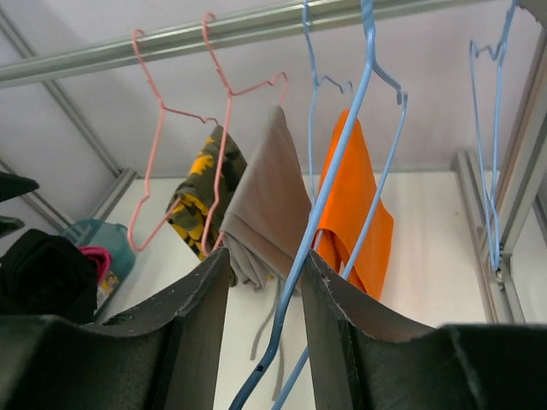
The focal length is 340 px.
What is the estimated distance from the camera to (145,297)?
2.531 feet

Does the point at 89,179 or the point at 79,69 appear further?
the point at 89,179

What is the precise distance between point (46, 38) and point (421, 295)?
1043 mm

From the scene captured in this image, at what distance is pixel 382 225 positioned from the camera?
25.07 inches

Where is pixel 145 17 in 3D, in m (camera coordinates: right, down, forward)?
(-0.279, -0.417, 0.725)

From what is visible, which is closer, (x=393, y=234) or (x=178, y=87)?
(x=393, y=234)

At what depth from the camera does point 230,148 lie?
67.7 cm

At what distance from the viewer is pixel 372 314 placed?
0.08 metres

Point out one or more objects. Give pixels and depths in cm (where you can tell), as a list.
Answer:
- empty blue hanger (342,163)
- teal cloth (103,240): 91.6 cm

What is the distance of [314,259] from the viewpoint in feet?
0.41

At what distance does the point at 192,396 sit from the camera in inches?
2.94

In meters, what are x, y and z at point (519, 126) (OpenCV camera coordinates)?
(0.307, -0.101, 0.414)

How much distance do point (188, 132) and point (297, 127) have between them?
0.32m

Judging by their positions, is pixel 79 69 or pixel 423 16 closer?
pixel 79 69

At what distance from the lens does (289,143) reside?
637 mm

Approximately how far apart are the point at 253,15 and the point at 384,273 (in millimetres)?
479

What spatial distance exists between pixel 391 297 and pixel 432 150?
0.40 metres

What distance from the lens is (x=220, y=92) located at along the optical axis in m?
0.83
